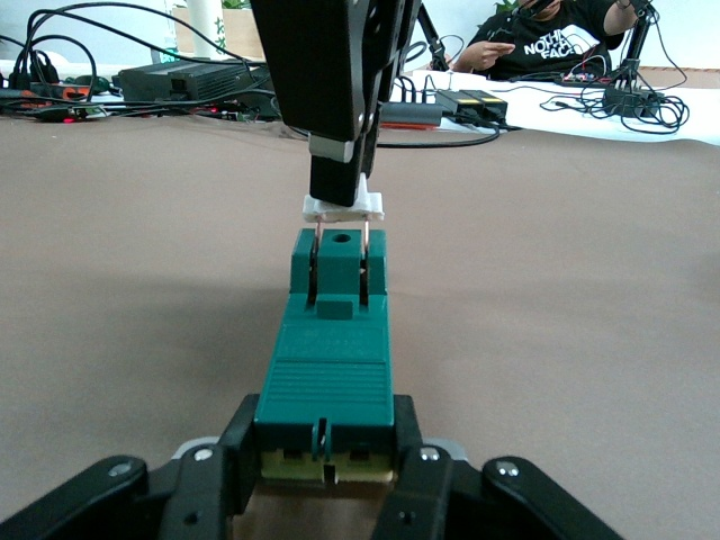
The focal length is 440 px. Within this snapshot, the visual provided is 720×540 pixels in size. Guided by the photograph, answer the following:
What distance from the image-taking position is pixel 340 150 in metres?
0.17

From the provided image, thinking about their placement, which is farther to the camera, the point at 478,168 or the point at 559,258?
the point at 478,168

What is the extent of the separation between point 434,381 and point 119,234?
0.24 meters

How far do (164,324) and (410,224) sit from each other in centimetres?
18.5

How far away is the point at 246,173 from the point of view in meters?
0.42

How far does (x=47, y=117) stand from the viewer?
1.931 ft

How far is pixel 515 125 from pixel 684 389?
1.764 feet

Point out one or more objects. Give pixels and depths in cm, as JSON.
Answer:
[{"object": "load switch", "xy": [329, 365], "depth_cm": 15.1}]

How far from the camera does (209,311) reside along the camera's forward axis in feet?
0.74

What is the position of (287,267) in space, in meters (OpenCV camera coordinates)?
(-0.046, -0.005, 0.268)

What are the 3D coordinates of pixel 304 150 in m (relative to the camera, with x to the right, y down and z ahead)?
(-0.067, -0.142, 0.495)

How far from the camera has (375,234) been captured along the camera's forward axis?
0.660ft

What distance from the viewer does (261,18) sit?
134mm

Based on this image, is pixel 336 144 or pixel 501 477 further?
pixel 336 144

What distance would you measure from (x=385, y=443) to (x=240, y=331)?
0.352 feet

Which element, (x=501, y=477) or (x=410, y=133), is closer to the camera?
(x=501, y=477)

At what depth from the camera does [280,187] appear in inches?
15.27

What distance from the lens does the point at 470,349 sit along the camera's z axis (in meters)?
0.21
